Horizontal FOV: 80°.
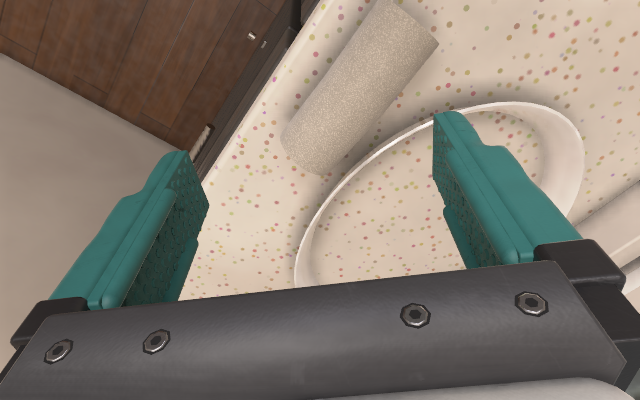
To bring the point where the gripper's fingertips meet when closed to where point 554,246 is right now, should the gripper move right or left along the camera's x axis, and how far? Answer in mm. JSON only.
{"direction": "right", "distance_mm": 51}

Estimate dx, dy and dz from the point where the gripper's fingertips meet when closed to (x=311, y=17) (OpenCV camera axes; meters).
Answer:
(-0.010, -0.254, 0.408)

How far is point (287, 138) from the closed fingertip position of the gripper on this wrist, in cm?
42.7

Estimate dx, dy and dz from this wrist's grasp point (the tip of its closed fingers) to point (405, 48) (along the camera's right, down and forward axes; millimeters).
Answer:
(109, -174, 320)

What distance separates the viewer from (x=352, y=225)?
30.32 inches

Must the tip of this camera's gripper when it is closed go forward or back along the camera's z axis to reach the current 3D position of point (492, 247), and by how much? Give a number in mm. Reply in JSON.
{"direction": "back", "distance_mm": 65}

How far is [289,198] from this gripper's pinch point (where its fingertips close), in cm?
57.5

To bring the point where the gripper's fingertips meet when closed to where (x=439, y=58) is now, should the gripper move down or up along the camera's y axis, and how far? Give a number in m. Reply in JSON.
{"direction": "up", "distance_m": 0.202}

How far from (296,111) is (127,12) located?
108.7cm

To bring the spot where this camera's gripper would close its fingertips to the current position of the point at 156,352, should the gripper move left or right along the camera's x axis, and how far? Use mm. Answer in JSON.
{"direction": "left", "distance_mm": 24}

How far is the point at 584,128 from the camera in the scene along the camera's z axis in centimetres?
65.9

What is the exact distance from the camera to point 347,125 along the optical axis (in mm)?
525

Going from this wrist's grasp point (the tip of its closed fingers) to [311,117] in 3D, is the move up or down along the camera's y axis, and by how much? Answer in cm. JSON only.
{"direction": "up", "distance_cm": 10.2}

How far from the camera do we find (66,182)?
1185mm

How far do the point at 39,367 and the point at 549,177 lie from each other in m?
0.798

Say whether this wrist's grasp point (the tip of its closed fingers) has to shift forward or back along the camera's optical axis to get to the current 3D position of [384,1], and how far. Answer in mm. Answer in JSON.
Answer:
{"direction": "forward", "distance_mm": 320}

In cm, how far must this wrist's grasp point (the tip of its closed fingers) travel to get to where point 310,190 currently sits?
56.4

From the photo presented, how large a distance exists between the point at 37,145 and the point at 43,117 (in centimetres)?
15.5

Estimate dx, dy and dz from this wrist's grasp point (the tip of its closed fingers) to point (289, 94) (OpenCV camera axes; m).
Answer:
(-0.046, -0.154, 0.453)

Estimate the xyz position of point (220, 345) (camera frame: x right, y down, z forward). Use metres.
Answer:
(-0.016, 0.024, 0.061)
